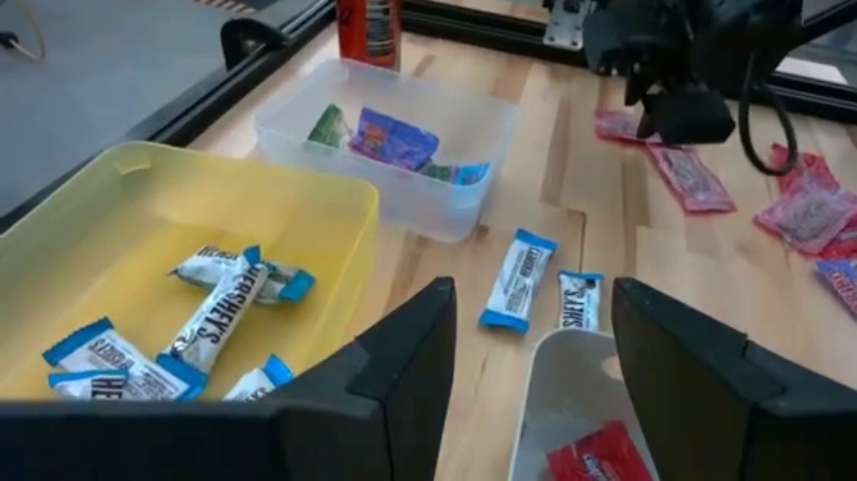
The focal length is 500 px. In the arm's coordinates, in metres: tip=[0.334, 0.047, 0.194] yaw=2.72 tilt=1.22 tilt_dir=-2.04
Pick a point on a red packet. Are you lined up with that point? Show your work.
Red packet: at (600, 457)
Spot straight below the gripper: below the picture
Offset right in the picture ≈ 0.073 m
Offset up in the picture ≈ 0.048 m
Picture right, in the arm's axes = (cos(yaw), sin(yaw)) = (cos(2.72), sin(2.72)) = (-0.912, 0.409)
Picture up, in the arm's axes = (-sin(yaw), cos(yaw)) = (-0.409, -0.912)
Move = offset right × picture right + offset up × picture up = 0.073 × (-0.912, 0.409) + 0.048 × (-0.409, -0.912) = (-0.086, -0.014) m
Target = tip + move = (0.334, 0.047) + (-0.086, -0.014) = (0.248, 0.033) m
Length of the move = √((-0.086)² + (-0.014)²) = 0.087 m
Lined up (within 0.02 m)? 0.087 ≥ 0.02, so no
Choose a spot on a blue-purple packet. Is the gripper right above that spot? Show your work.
Blue-purple packet: at (850, 280)
Spot straight below the gripper: below the picture
Offset right in the picture ≈ 0.303 m
Offset up in the picture ≈ 0.194 m
Picture right, in the arm's axes = (cos(yaw), sin(yaw)) = (cos(2.72), sin(2.72)) = (-0.912, 0.409)
Picture up, in the arm's axes = (-sin(yaw), cos(yaw)) = (-0.409, -0.912)
Move = offset right × picture right + offset up × picture up = 0.303 × (-0.912, 0.409) + 0.194 × (-0.409, -0.912) = (-0.356, -0.053) m
Target = tip + move = (0.334, 0.047) + (-0.356, -0.053) = (-0.022, -0.006) m
Length of the move = √((-0.356)² + (-0.053)²) = 0.360 m
Lined up (within 0.02 m)? 0.360 ≥ 0.02, so no
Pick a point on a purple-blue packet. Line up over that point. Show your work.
Purple-blue packet: at (390, 140)
Spot straight below the gripper: below the picture
Offset right in the picture ≈ -0.080 m
Offset up in the picture ≈ 0.301 m
Picture right, in the arm's axes = (cos(yaw), sin(yaw)) = (cos(2.72), sin(2.72)) = (-0.912, 0.409)
Picture up, in the arm's axes = (-sin(yaw), cos(yaw)) = (-0.409, -0.912)
Move = offset right × picture right + offset up × picture up = -0.080 × (-0.912, 0.409) + 0.301 × (-0.409, -0.912) = (-0.050, -0.307) m
Target = tip + move = (0.334, 0.047) + (-0.050, -0.307) = (0.284, -0.260) m
Length of the move = √((-0.050)² + (-0.307)²) = 0.311 m
Already lined up (within 0.02 m)? 0.311 ≥ 0.02, so no
